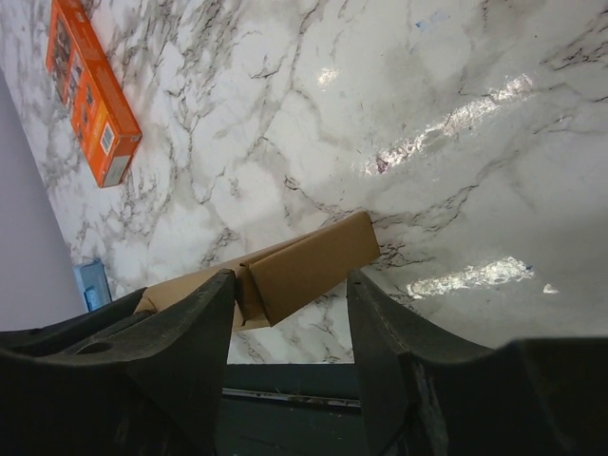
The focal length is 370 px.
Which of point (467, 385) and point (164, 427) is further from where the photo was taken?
point (164, 427)

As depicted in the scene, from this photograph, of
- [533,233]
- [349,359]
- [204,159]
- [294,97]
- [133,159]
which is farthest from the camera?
[133,159]

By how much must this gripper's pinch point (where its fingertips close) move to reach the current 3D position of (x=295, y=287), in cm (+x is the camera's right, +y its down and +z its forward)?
(0.1, 0.5, 1.3)

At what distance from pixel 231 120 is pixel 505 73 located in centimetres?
18.1

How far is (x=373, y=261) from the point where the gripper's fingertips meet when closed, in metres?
0.07

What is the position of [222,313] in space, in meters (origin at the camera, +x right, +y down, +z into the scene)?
(-0.029, 0.028, 0.127)

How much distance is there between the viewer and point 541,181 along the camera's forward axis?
14.4 centimetres

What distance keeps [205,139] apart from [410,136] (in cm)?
17.6

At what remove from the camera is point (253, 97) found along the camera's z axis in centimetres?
24.5

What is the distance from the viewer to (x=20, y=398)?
43mm

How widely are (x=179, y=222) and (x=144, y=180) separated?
0.230 ft

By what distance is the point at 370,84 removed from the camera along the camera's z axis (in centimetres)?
18.4

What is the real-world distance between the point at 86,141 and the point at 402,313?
424 mm

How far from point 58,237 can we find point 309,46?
0.71 meters

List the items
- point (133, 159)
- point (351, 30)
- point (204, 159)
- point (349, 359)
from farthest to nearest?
1. point (133, 159)
2. point (204, 159)
3. point (349, 359)
4. point (351, 30)

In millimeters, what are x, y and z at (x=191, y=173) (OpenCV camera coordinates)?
(-99, -49, 321)

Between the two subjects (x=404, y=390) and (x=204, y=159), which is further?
(x=204, y=159)

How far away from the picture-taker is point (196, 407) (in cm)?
9.7

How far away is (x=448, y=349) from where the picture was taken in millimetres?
72

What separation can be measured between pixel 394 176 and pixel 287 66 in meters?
0.09

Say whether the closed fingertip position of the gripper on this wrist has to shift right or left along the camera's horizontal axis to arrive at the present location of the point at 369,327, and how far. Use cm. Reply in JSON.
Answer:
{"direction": "right", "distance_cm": 2.3}

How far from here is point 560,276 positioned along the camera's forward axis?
148 mm

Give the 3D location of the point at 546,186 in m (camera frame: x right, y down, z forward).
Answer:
(0.093, -0.017, 0.143)

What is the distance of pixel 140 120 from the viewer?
1.190 feet

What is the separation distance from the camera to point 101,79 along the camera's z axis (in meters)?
0.36

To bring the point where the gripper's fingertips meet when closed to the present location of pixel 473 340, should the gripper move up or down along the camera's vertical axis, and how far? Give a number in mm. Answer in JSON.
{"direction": "down", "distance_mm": 34}

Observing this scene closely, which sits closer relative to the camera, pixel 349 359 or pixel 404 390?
pixel 404 390
